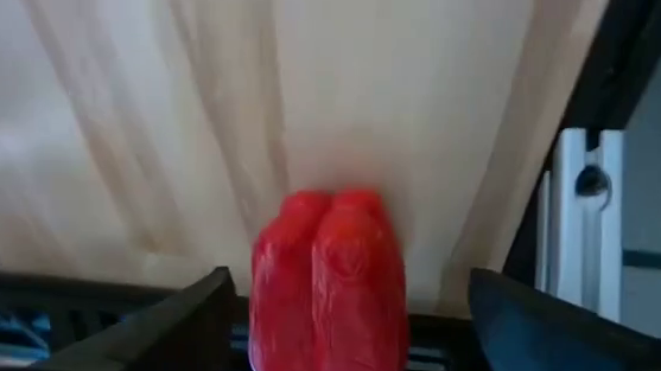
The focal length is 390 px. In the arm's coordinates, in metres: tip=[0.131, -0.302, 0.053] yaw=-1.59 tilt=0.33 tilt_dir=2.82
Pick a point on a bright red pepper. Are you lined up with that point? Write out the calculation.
Bright red pepper: at (328, 295)
Going straight down, the gripper lands at: (355, 252)
Error right in the picture ≈ -0.008 m
Error up in the picture ≈ -0.011 m
Picture right, in the arm's axes = (cos(yaw), sin(yaw)) = (cos(-1.59), sin(-1.59)) = (-0.019, -1.000)
Picture up, in the arm's axes = (-sin(yaw), cos(yaw)) = (1.000, -0.019)
Move = error right × picture right + error up × picture up = -0.008 × (-0.019, -1.000) + (-0.011) × (1.000, -0.019) = (-0.011, 0.008) m
Goal = tip + move = (0.131, -0.302) + (-0.011, 0.008) = (0.120, -0.294) m
Length of the move = √((-0.011)² + 0.008²) = 0.014 m
Lined up (within 0.02 m)? 0.014 < 0.02, so yes
